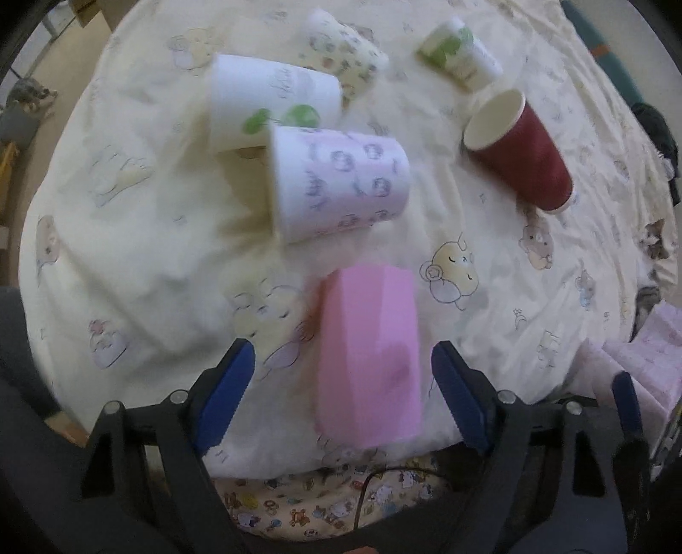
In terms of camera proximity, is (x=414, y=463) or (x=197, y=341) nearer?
(x=197, y=341)

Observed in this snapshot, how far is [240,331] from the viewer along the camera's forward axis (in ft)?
0.475

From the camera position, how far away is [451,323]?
0.624ft

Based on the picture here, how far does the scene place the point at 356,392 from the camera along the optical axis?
121mm

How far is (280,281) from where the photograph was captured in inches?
6.00

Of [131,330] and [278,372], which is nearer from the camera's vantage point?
[131,330]

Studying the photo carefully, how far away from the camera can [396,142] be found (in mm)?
135

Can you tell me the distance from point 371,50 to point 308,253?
0.163 m

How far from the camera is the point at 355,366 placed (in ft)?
0.413

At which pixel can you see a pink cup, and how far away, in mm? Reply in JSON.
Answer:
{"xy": [369, 354], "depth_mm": 127}

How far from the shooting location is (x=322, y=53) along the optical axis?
0.136 meters

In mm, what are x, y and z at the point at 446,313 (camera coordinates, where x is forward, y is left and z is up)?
(189, -80, -31)

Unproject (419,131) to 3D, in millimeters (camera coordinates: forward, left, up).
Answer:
(206, -69, 129)

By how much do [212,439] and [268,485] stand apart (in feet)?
0.776

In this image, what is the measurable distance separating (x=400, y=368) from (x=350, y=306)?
42 millimetres

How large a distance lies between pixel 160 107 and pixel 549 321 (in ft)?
1.412

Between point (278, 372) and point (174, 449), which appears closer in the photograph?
point (174, 449)

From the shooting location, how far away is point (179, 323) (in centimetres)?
12.8
